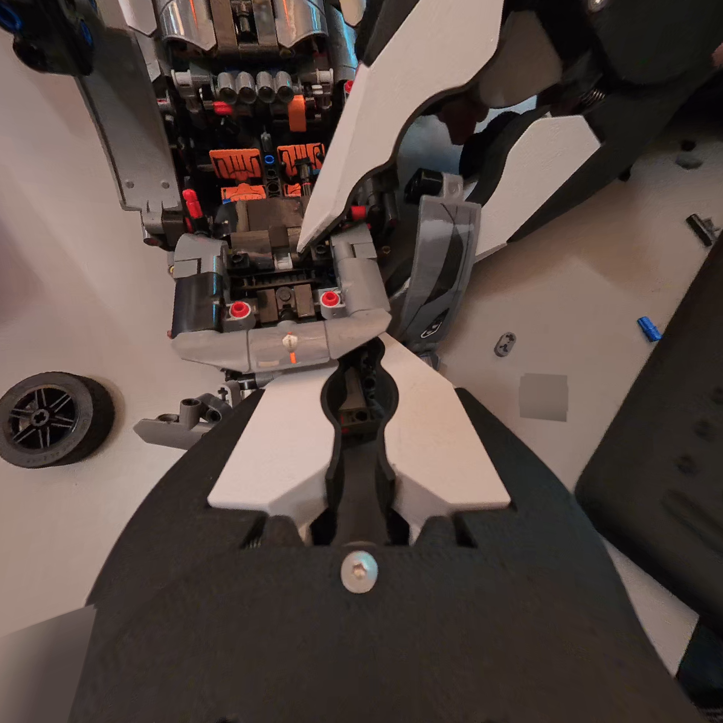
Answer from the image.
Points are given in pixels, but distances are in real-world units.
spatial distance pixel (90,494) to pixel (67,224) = 14.9 cm
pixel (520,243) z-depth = 19.5 cm
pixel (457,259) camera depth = 11.3 cm
